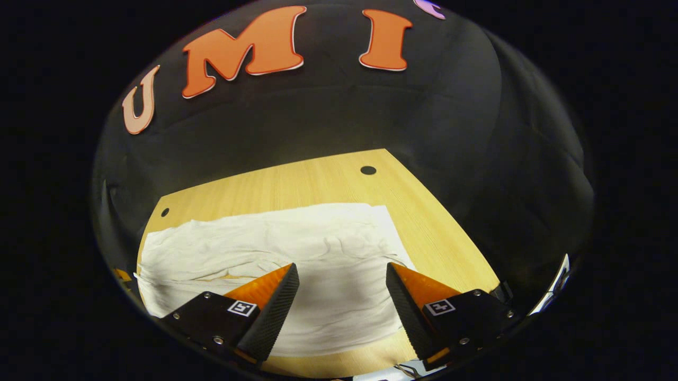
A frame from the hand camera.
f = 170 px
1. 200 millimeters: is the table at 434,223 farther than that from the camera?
Yes
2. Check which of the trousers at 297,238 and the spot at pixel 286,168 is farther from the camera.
The spot at pixel 286,168, it's more distant.
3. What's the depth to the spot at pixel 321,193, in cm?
About 47.5 centimeters from the camera.
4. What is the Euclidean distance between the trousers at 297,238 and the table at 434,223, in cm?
My estimate is 33.7 centimeters.
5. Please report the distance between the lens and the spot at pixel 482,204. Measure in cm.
Close to 59.6 centimeters.
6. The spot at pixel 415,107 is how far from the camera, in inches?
Around 21.3 inches.
